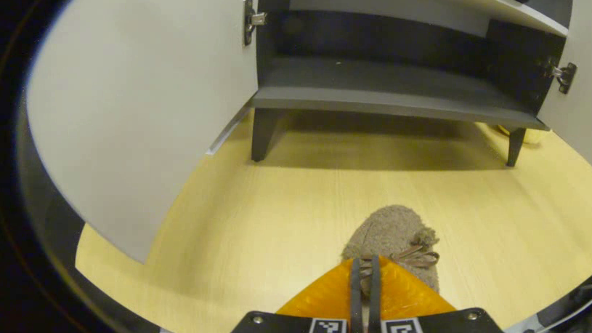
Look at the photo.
1. depth check: the spot at column 407, row 163 beyond the spot at column 219, row 40?
Yes
2. camera to the spot at column 537, row 119 distance pls
Measure in mm.
219 mm
3. Tell me how far it is between the spot at column 481, row 36 and the spot at column 231, row 91. Measure in mm.
581 mm
4. How far from the camera would you say the spot at column 481, row 36 is, in mm?
342 mm
5. How far does the camera sit from the spot at column 231, row 91, in mm?
225 mm
